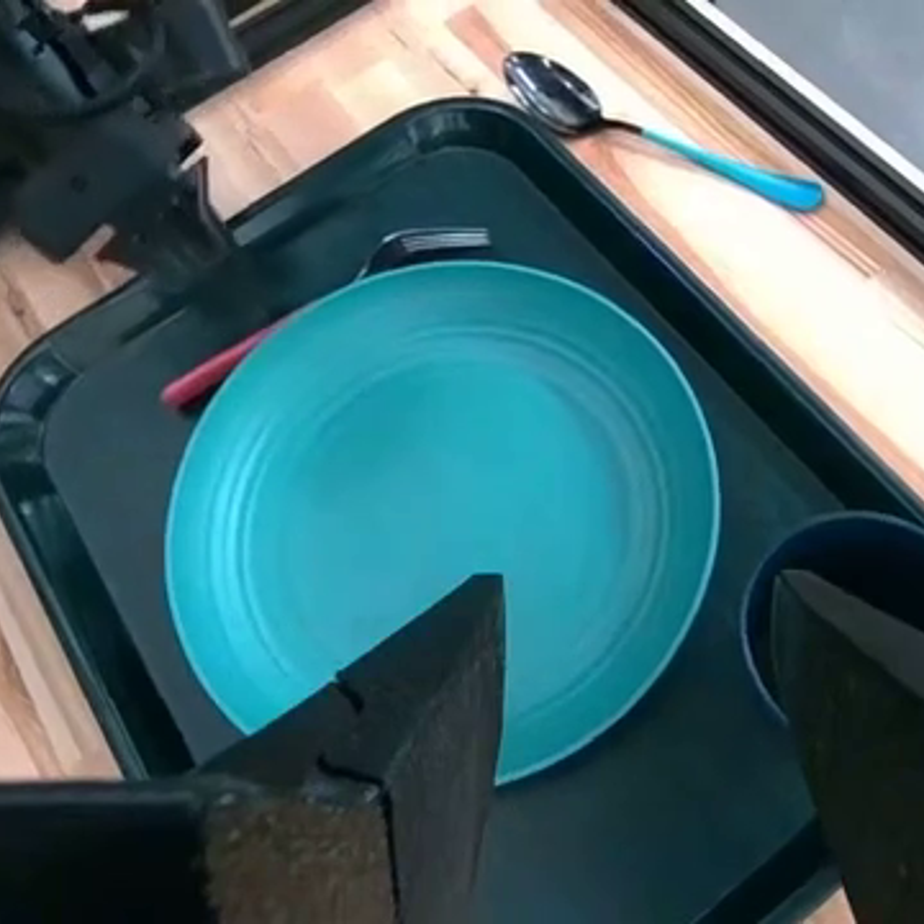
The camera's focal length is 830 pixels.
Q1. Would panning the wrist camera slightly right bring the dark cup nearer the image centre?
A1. Yes

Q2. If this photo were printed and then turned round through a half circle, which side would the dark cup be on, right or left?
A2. Left

